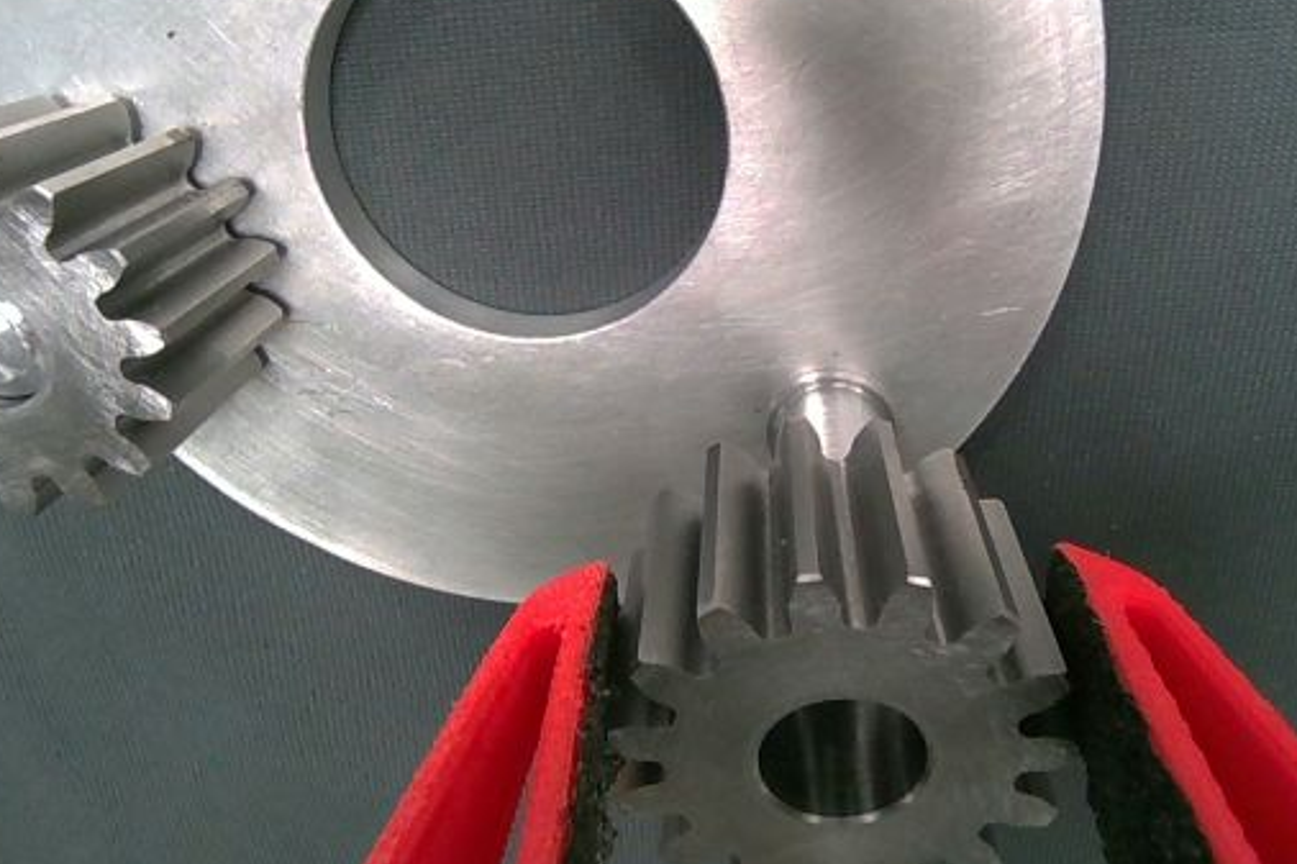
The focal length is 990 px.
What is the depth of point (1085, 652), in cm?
8.3
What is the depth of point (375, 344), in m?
0.13
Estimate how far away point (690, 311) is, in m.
0.12
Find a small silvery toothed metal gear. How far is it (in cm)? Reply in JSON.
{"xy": [93, 316], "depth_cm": 9.8}
